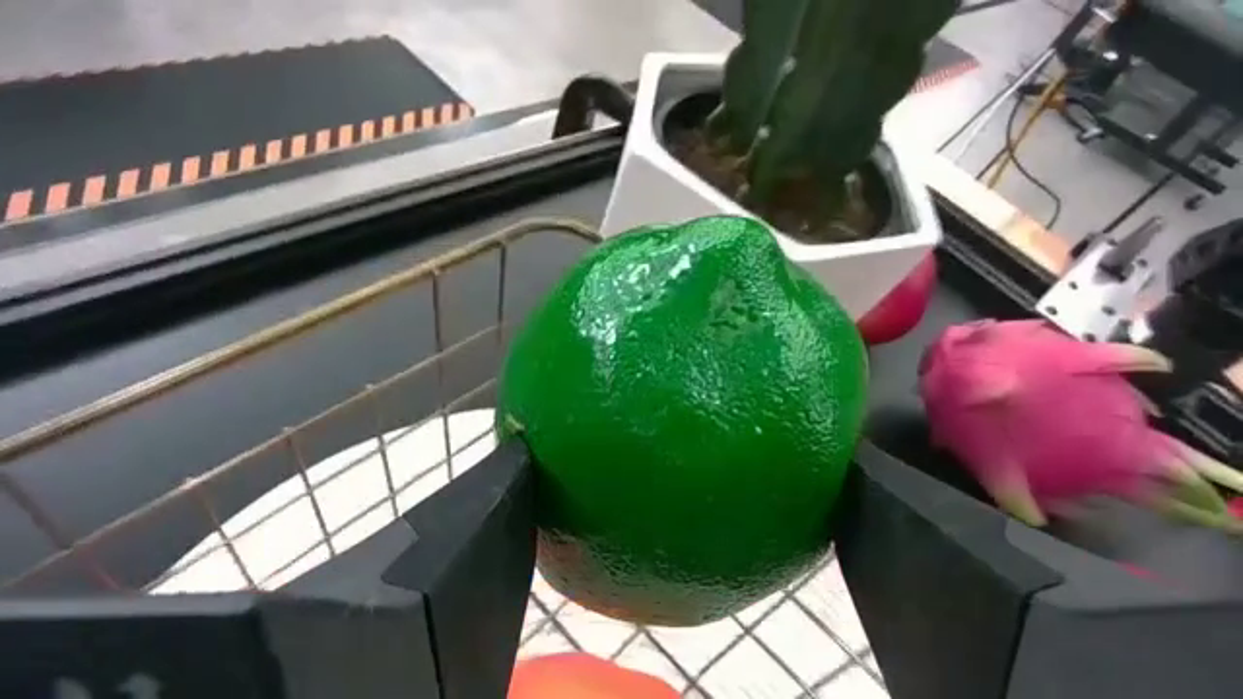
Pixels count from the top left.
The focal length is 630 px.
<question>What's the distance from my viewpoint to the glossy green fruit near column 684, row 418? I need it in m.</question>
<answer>0.084 metres.</answer>
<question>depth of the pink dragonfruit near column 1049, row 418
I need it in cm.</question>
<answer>29.8 centimetres.</answer>
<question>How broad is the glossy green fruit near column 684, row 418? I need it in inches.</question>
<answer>2.1 inches.</answer>
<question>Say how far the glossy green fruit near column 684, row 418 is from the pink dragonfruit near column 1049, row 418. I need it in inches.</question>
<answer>11.4 inches.</answer>
